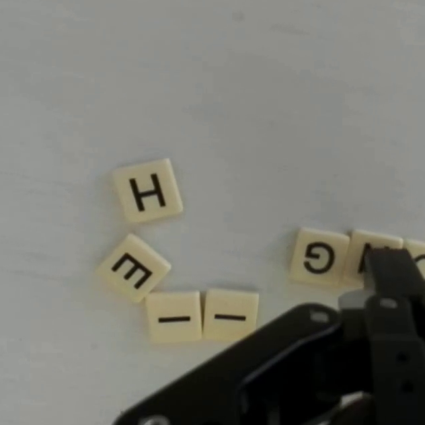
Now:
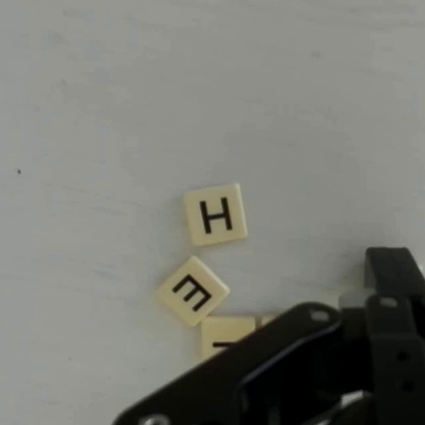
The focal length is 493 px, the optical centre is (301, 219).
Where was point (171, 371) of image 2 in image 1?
[119, 347]
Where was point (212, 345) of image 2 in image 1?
[157, 320]
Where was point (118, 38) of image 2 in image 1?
[24, 9]
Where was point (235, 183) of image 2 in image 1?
[165, 159]
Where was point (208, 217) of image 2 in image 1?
[139, 194]
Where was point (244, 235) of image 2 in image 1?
[179, 210]
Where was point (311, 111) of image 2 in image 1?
[239, 78]
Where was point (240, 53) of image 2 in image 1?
[157, 19]
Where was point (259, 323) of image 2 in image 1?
[203, 297]
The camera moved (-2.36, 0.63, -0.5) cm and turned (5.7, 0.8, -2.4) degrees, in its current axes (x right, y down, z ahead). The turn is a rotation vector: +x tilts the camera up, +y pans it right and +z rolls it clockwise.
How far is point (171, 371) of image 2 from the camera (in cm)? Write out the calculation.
Match in image 1: (119, 347)
Lens distortion: small
Without the rotation = (119, 347) rotated by (-5.7, -0.8, 2.4) degrees = (99, 393)
Parallax in x = 99 − 171 = -72 px
Pixels from centre = 99 − 301 = -202 px
Depth = (focal length × move right − pixels from centre × move ahead) / parallax = (493 × (-2.36) − (-202) × (-0.5)) / (-72) = (-1163.48 − 101) / (-72) = -1264.48 / (-72) = 17.6 cm
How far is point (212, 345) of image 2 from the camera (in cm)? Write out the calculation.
Match in image 1: (157, 320)
Lens distortion: small
Without the rotation = (157, 320) rotated by (-5.7, -0.8, 2.4) degrees = (140, 366)
Parallax in x = 140 − 212 = -72 px
Pixels from centre = 140 − 301 = -161 px
Depth = (focal length × move right − pixels from centre × move ahead) / parallax = (493 × (-2.36) − (-161) × (-0.5)) / (-72) = (-1163.48 − 80.5) / (-72) = -1243.98 / (-72) = 17.3 cm
